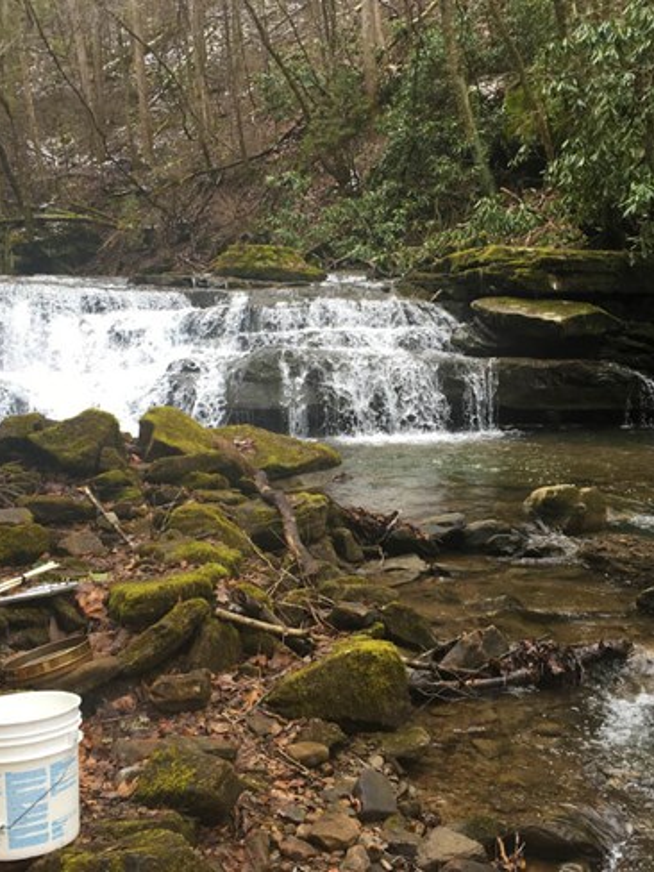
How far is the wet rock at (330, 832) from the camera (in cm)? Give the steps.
Endpoints: (299, 829), (361, 829)
Actual span ≈ 23.0 cm
Span in pixels = 361 − 299 = 62 px
Focal length ≈ 920 px
Distance = focal length × actual span / span in pixels = 920 × 23.0 / 62 = 341.3 cm
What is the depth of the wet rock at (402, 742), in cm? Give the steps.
Endpoints: (380, 743), (431, 743)
Actual span ≈ 24.3 cm
Span in pixels = 431 − 380 = 51 px
Distance = focal length × actual span / span in pixels = 920 × 24.3 / 51 = 438.4 cm
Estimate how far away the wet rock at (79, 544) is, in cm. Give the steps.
Endpoints: (57, 547), (106, 546)
Actual span ≈ 32.6 cm
Span in pixels = √((106 − 57)² + (547 − 546)²) = 49 px
Distance = focal length × actual span / span in pixels = 920 × 32.6 / 49 = 612.1 cm
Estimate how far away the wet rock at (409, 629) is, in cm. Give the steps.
Endpoints: (379, 608), (437, 645)
Actual span ≈ 41.1 cm
Span in pixels = √((437 − 379)² + (645 − 608)²) = 69 px
Distance = focal length × actual span / span in pixels = 920 × 41.1 / 69 = 548.0 cm
